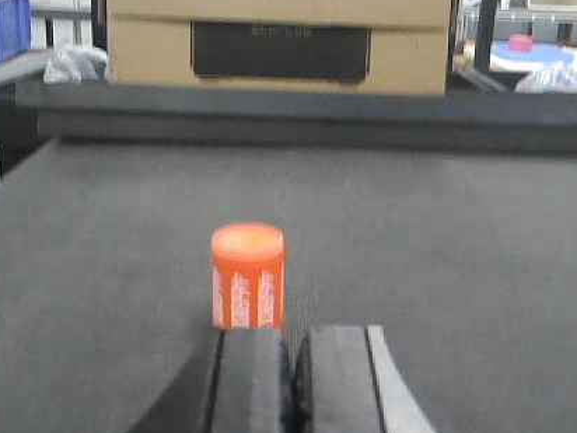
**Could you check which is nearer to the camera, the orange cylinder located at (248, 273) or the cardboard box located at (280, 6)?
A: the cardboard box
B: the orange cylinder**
B: the orange cylinder

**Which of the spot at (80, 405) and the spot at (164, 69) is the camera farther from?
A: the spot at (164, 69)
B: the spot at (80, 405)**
A: the spot at (164, 69)

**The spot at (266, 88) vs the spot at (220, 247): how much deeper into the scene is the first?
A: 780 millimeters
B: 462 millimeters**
B: 462 millimeters

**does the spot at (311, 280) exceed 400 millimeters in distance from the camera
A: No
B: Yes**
B: Yes

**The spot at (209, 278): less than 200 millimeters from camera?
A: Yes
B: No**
B: No

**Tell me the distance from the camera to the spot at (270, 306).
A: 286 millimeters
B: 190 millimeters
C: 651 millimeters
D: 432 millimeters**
D: 432 millimeters

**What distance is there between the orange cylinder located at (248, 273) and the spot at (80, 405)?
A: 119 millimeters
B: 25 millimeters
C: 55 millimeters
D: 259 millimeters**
A: 119 millimeters

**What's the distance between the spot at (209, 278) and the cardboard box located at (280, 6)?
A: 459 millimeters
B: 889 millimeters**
A: 459 millimeters

